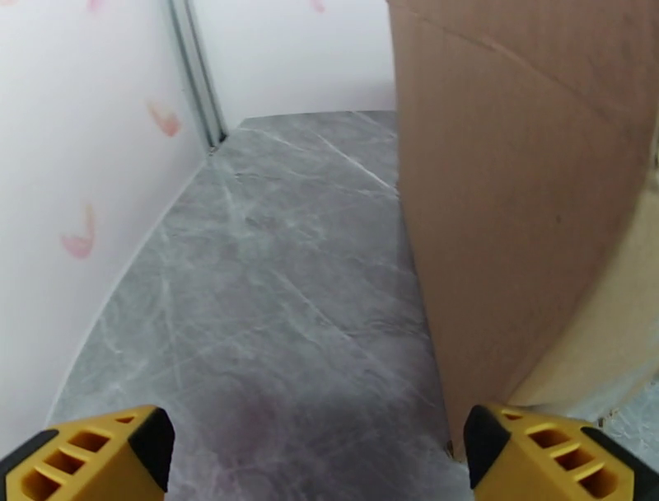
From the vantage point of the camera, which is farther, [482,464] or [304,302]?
[304,302]

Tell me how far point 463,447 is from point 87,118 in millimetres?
398

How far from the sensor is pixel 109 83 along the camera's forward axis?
0.28m

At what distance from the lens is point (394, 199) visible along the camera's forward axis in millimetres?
286

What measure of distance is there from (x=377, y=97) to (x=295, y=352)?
35.3 centimetres

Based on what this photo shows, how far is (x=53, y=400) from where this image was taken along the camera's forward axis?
0.22 m

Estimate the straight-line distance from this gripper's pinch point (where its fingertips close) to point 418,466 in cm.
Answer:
8.5

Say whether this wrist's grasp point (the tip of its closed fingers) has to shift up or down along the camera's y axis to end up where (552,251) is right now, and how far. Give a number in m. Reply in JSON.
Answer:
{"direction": "up", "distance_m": 0.049}

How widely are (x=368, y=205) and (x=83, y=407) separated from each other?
27.3 centimetres

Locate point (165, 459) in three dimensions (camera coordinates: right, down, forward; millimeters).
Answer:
(-47, 61, 82)

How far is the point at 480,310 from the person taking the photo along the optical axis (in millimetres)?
108

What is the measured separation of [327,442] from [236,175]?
28.0 centimetres

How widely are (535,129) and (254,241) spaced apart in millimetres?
234

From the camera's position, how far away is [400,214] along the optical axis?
0.892ft

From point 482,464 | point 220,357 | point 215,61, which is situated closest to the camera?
point 482,464

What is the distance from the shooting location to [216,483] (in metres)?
0.14

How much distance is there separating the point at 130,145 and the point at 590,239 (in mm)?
409

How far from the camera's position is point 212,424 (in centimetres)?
16.8

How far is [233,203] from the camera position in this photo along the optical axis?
312 mm

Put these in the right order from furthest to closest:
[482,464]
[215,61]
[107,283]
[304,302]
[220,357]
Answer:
[215,61] → [107,283] → [304,302] → [220,357] → [482,464]

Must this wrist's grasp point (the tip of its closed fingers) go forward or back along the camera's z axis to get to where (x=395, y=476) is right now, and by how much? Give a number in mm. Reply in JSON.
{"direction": "forward", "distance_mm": 48}

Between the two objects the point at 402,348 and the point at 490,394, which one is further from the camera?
the point at 402,348

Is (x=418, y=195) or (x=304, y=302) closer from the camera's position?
(x=418, y=195)

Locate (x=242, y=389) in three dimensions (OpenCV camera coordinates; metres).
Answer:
(-0.045, 0.075, 0.182)

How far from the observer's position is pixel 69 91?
0.23 m

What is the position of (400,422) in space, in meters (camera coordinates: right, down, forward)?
(0.040, 0.084, 0.158)

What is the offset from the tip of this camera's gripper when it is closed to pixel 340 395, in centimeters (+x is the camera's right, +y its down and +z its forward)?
(0.7, 2.5, 8.4)
